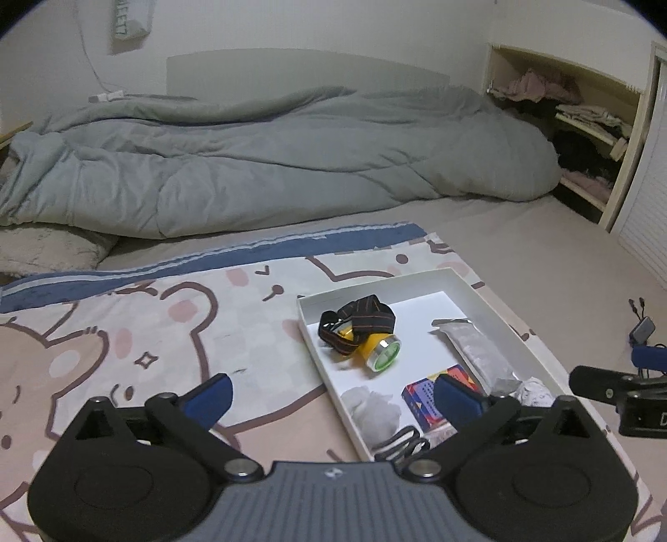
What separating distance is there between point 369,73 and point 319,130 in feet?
1.807

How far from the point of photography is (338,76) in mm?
943

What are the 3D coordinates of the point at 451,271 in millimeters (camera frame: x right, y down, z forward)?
(201, -55, 498)

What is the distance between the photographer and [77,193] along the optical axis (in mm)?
423

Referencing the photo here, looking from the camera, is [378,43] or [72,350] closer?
[72,350]

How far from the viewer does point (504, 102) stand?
3.613ft

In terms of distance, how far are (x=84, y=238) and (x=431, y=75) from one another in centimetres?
140.2

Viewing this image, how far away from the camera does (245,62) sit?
80.4 cm

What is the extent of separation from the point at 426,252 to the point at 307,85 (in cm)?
82.6

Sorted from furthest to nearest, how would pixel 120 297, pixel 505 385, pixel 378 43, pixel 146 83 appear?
pixel 378 43, pixel 146 83, pixel 120 297, pixel 505 385

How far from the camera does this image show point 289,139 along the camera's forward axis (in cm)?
67.1

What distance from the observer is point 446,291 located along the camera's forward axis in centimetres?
51.7

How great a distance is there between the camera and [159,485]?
0.160 feet

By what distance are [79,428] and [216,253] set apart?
0.522 metres

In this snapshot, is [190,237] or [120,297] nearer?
[120,297]

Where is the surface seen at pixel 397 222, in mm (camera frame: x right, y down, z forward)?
(153, -195, 710)

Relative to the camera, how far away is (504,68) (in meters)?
1.050

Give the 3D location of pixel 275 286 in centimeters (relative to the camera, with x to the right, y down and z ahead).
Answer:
(-8.9, -2.8, 48.0)

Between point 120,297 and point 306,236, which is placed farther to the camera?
point 306,236

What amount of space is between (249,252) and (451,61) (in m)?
1.315

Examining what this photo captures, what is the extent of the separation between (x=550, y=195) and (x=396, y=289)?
109.7cm

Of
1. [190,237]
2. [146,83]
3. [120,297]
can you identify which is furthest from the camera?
[146,83]

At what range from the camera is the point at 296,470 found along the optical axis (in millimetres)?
61
